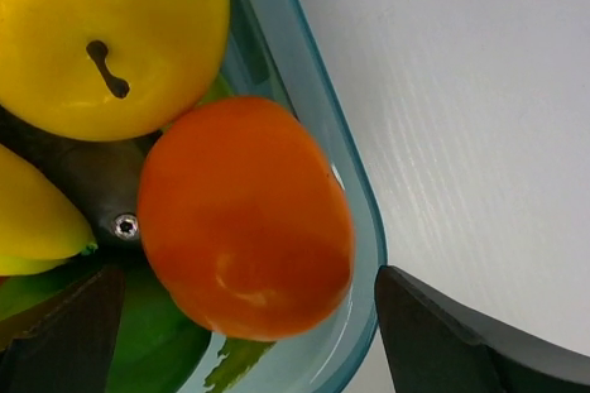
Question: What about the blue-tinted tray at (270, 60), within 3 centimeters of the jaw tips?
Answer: No

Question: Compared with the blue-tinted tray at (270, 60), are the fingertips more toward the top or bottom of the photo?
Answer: Bottom

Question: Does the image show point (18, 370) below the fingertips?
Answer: Yes

